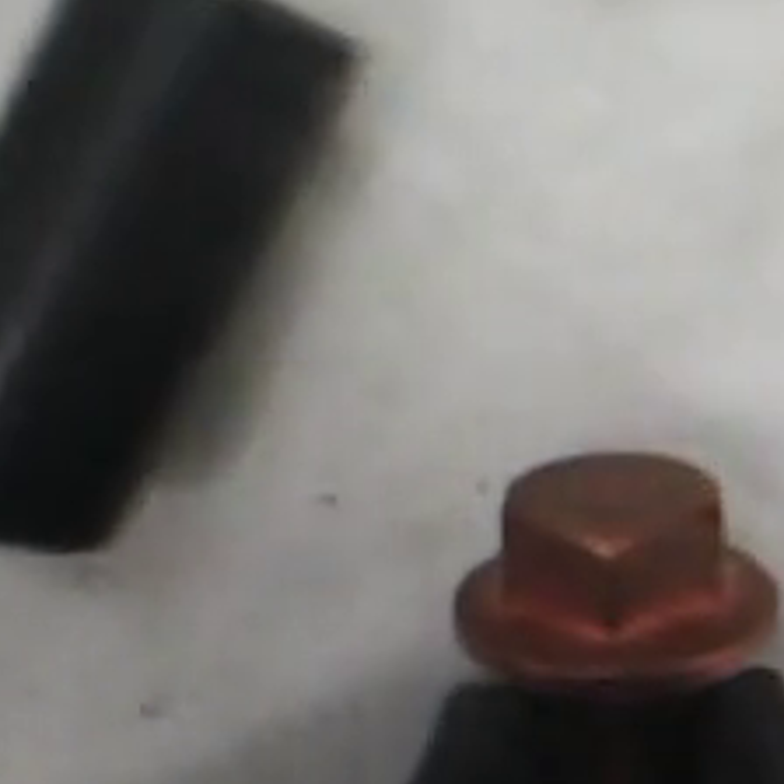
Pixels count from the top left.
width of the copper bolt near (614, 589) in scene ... 1.8 cm
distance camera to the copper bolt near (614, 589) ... 9.9 cm
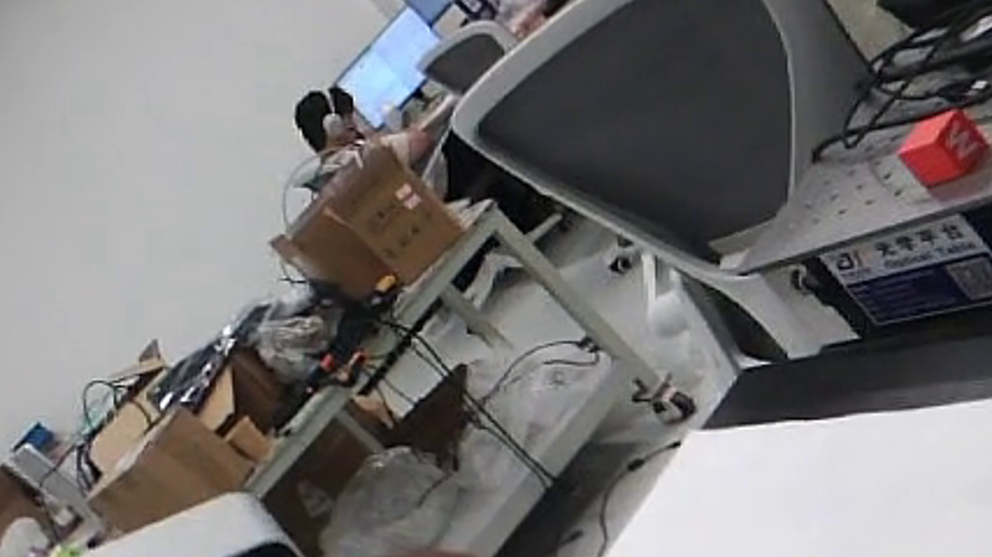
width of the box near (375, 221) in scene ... 27.9 cm
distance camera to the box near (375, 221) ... 215.4 cm
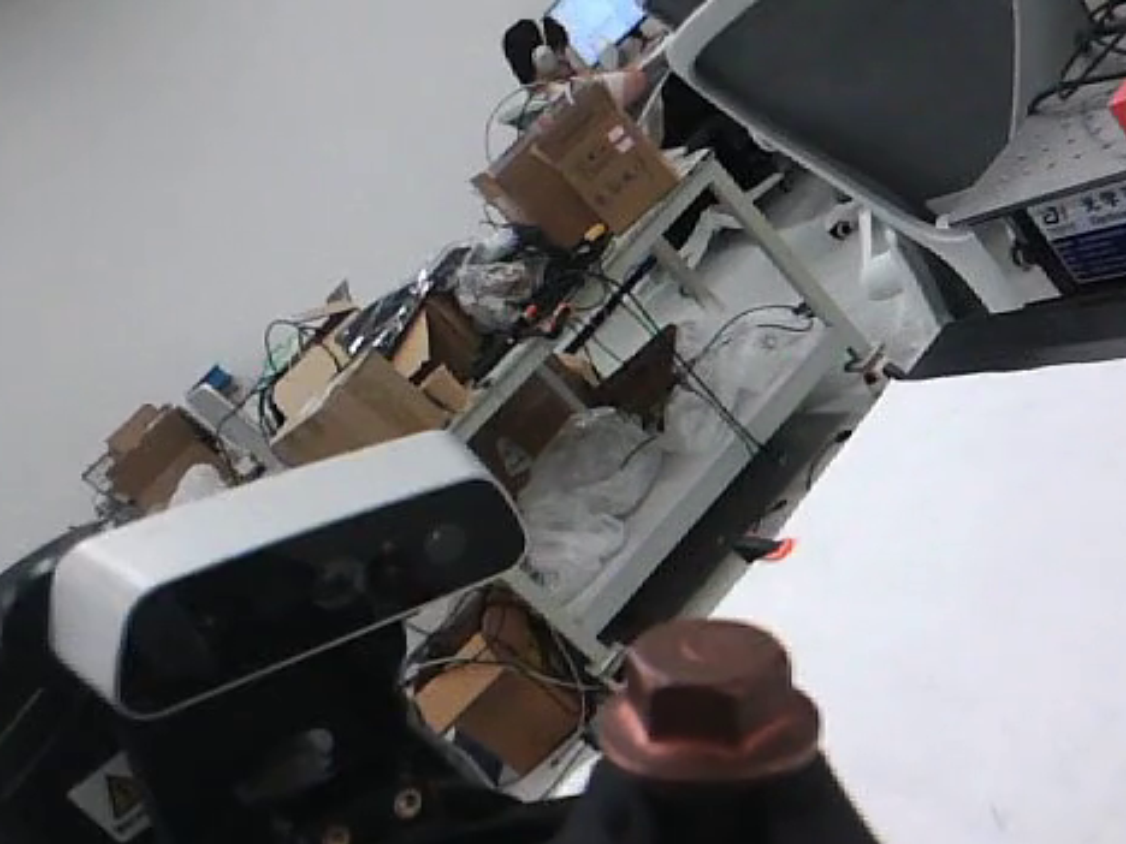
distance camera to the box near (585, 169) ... 212.3 cm
